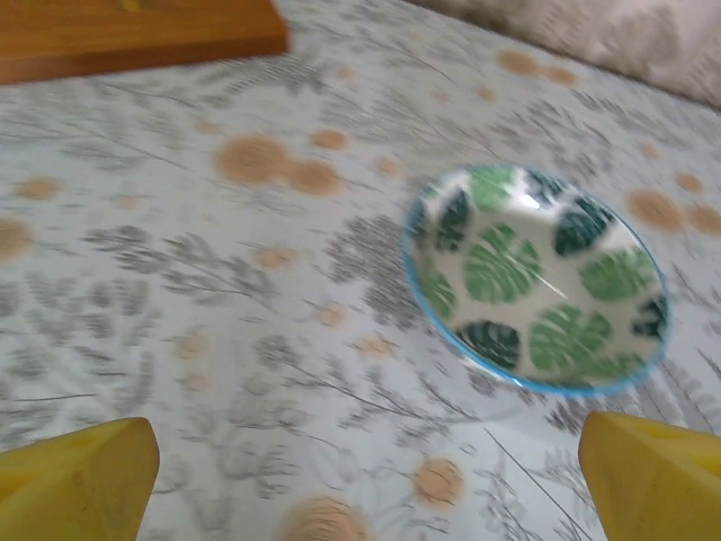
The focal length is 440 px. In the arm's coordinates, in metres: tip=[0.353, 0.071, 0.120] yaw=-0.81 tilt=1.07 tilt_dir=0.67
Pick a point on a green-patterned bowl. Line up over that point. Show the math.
Green-patterned bowl: pixel (535, 276)
Spot straight below the gripper: (329, 509)
Error right in the image ≈ 0.109 m
Error up in the image ≈ 0.112 m
Image right, in the arm's axes = (cos(yaw), sin(yaw)) = (cos(-0.81), sin(-0.81)) = (0.689, -0.724)
Image up, in the arm's axes = (-sin(yaw), cos(yaw)) = (0.724, 0.689)
Move = error right · image right + error up · image up = 0.109 · (0.689, -0.724) + 0.112 · (0.724, 0.689) = (0.156, -0.002) m
Target = tip + move = (0.353, 0.071) + (0.156, -0.002) = (0.509, 0.069) m
Distance to move = √(0.156² + (-0.002)²) = 0.156 m
Lined up already (within 0.02 m)? 0.156 ≥ 0.02, so no
